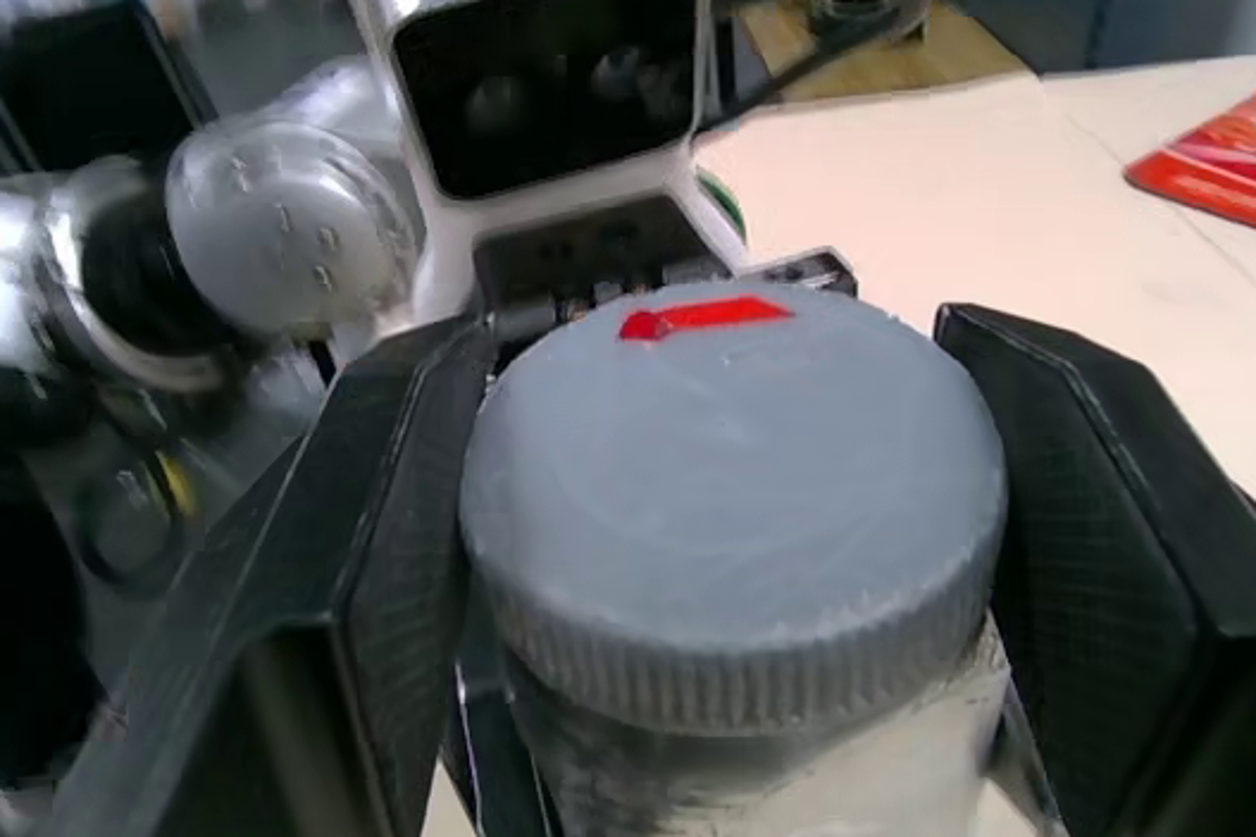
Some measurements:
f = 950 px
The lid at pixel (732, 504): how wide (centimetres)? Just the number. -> 4.4
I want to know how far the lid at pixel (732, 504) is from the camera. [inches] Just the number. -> 2.9
